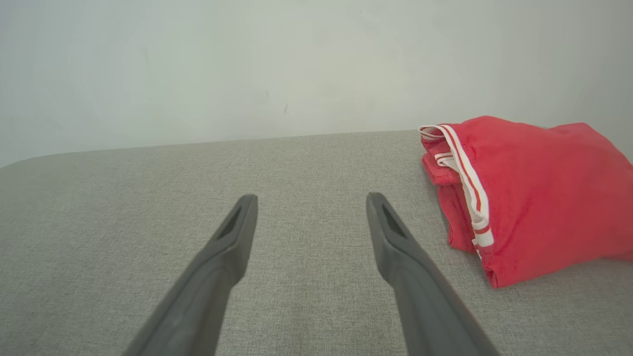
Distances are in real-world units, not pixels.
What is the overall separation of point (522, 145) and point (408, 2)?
1.170 feet

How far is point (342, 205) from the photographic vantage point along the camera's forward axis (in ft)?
0.904

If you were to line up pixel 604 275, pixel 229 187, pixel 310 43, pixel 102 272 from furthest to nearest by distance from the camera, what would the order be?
pixel 310 43, pixel 229 187, pixel 102 272, pixel 604 275

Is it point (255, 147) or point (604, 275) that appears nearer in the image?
point (604, 275)

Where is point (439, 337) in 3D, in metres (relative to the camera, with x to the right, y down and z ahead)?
(0.028, 0.036, 0.058)

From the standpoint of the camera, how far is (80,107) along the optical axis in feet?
2.003

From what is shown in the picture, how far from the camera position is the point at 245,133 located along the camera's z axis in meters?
0.614

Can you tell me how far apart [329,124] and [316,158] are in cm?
24.1

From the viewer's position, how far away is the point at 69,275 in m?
0.235

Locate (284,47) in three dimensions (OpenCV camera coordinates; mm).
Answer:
(-60, -240, 520)

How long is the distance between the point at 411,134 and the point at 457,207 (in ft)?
0.634

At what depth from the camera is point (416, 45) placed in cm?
49.9

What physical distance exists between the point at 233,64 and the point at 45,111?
18.42 inches

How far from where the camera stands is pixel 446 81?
20.62 inches

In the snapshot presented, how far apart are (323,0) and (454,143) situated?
0.368m

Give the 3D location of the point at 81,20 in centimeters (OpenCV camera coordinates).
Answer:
(-44.4, -29.7, 52.2)

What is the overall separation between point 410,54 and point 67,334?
0.585 meters

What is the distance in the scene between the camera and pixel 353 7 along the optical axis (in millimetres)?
479

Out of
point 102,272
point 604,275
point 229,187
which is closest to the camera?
point 604,275

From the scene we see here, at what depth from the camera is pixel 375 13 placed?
0.480 metres

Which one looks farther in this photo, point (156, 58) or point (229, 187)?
point (156, 58)

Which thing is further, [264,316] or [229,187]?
[229,187]

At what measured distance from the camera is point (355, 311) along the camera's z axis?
185 millimetres
